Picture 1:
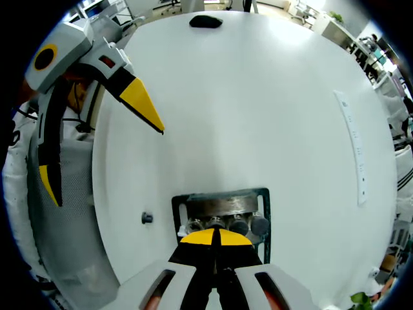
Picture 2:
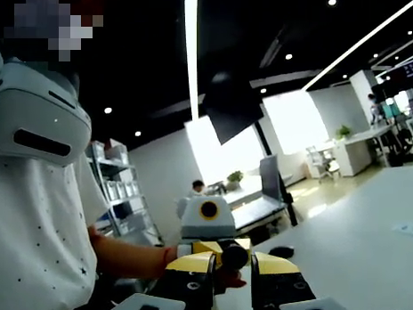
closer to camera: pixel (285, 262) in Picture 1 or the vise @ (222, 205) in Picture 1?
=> The vise @ (222, 205) in Picture 1
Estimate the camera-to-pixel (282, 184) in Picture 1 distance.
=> Approximately 19 centimeters
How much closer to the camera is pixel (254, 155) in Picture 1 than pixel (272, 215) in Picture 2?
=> 60 centimeters
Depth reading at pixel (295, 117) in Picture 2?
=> Approximately 464 centimeters
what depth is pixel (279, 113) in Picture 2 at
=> Approximately 467 centimeters
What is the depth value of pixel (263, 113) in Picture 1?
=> Approximately 20 centimeters
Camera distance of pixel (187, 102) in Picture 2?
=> Approximately 359 centimeters
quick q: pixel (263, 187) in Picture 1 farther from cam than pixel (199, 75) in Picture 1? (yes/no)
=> No
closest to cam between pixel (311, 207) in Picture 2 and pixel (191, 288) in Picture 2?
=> Pixel (191, 288) in Picture 2
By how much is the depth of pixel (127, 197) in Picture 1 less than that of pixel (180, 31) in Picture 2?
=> 202 centimeters
